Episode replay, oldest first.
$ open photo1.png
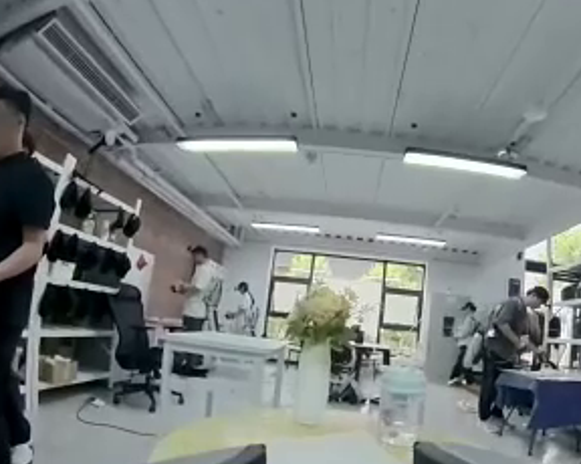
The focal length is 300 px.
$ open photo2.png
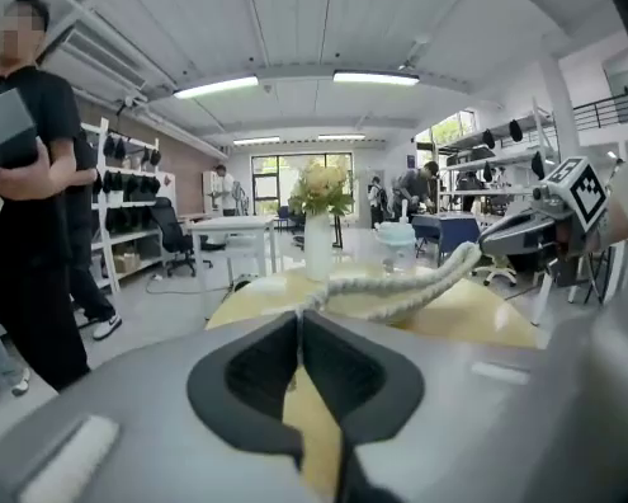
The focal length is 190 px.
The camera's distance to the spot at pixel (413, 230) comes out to 0.4 m.
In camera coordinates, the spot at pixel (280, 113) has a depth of 3.4 m.
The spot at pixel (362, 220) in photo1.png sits 4.8 m from the camera.
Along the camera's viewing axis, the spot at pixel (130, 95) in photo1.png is 3.0 m out.
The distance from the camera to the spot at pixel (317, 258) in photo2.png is 0.5 m.
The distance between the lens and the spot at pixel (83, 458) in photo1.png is 1.3 m.
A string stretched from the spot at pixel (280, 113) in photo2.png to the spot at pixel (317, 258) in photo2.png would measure 4.2 m.
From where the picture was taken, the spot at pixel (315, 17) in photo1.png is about 2.0 m away.
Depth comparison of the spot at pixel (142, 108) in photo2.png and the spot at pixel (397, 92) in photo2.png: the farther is the spot at pixel (397, 92) in photo2.png.
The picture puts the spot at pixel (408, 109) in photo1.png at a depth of 2.6 m.
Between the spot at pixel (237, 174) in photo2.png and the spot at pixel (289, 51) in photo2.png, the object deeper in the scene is the spot at pixel (237, 174) in photo2.png.
